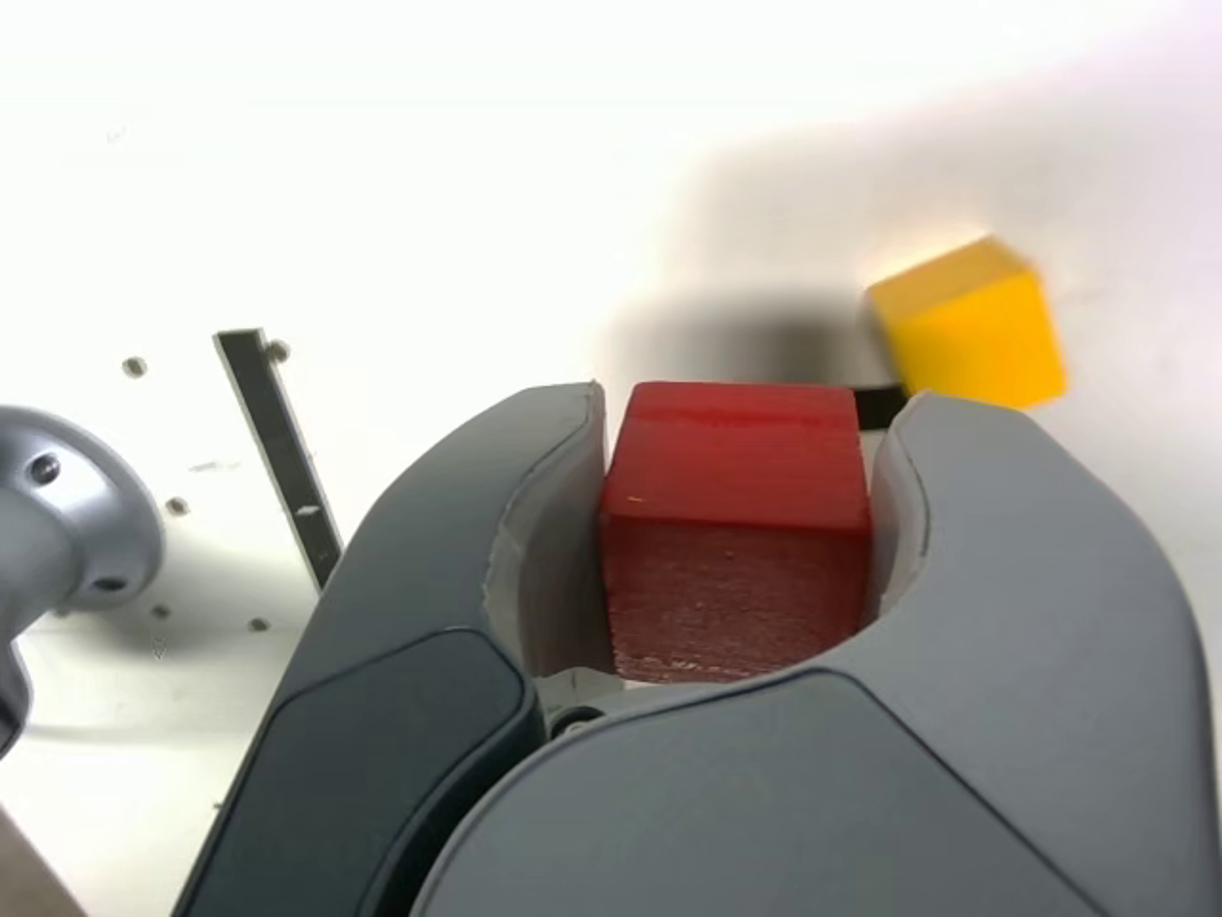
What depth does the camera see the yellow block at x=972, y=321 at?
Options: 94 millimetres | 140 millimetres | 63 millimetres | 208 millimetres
208 millimetres
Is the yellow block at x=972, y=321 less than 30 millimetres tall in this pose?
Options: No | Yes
No
